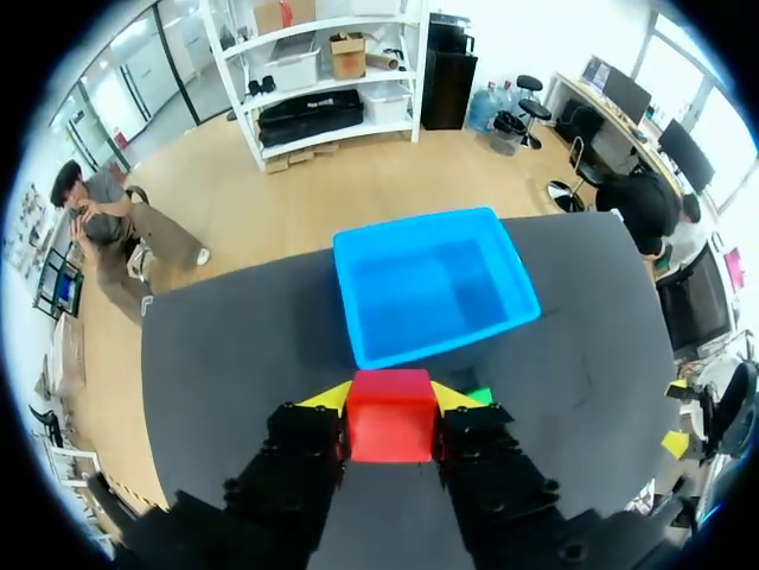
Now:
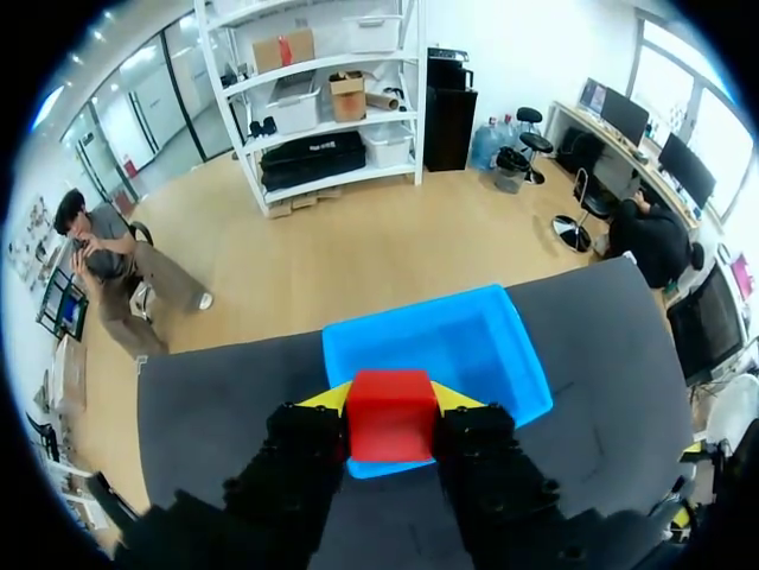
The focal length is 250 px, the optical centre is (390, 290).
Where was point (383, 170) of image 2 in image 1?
[380, 126]
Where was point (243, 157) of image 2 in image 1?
[241, 115]
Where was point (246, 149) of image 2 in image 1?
[244, 107]
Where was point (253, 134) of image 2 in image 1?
[251, 93]
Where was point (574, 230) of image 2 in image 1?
[568, 196]
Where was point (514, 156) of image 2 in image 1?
[511, 120]
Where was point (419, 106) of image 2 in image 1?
[418, 67]
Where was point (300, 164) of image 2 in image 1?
[298, 120]
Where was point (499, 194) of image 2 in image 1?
[495, 155]
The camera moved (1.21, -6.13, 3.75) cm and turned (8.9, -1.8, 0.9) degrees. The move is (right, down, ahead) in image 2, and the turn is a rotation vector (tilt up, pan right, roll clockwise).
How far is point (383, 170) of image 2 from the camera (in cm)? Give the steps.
Match in image 1: (380, 126)
Lens distortion: too large to triangulate
Depth ≈ 151.9 cm
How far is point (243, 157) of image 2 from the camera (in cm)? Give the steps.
Match in image 1: (241, 115)
Lens distortion: too large to triangulate
Depth ≈ 111.3 cm
